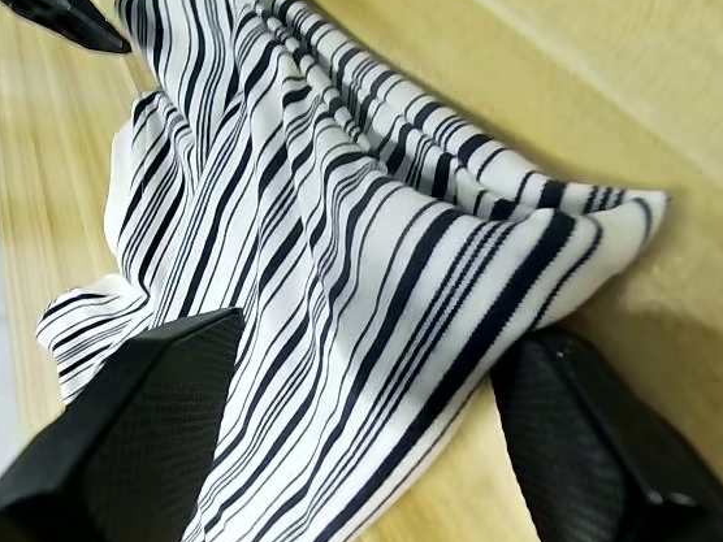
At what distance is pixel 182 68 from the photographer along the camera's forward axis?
0.599 ft

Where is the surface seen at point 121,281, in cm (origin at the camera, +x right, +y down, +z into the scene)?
(-14.7, 0.7, 24.6)

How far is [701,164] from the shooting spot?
66mm

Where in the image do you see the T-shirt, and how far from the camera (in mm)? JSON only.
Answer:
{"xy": [342, 228], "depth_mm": 106}

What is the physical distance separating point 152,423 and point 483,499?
7.3cm

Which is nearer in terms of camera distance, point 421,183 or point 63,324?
point 421,183

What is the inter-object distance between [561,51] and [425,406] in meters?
0.08

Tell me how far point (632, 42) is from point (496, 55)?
0.03 m

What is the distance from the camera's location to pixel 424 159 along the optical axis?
0.328 ft

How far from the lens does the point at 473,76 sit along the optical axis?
0.313 ft

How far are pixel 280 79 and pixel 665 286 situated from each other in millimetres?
125

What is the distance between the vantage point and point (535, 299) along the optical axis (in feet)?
0.24

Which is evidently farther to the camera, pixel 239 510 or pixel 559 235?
pixel 239 510

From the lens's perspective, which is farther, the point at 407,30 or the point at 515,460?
the point at 407,30

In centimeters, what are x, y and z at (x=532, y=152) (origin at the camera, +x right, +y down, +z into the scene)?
(3.6, -2.5, 8.4)

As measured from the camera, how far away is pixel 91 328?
0.25 m

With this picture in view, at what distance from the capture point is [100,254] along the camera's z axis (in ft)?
0.95

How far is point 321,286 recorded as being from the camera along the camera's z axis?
0.12 meters
